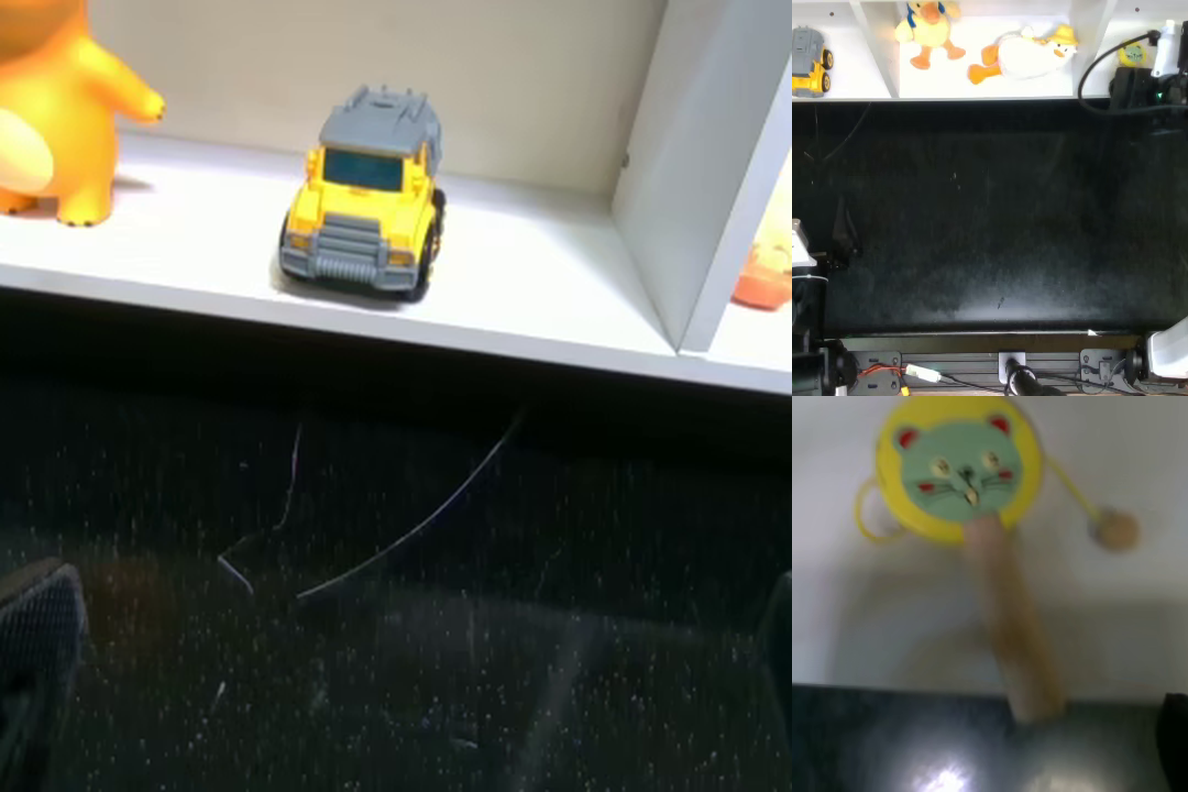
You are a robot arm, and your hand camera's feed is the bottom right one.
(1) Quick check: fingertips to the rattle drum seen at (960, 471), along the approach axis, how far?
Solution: Around 4.7 cm forward.
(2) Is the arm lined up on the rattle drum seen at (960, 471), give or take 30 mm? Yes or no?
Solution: no
